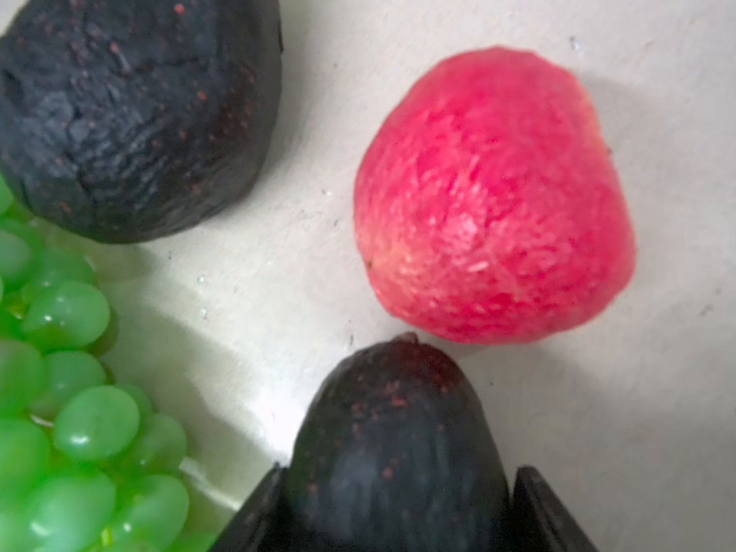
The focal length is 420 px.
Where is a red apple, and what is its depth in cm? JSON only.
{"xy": [492, 218], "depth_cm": 7.3}
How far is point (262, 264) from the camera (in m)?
0.135
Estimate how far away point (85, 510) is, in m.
0.098
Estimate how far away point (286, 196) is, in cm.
13.5
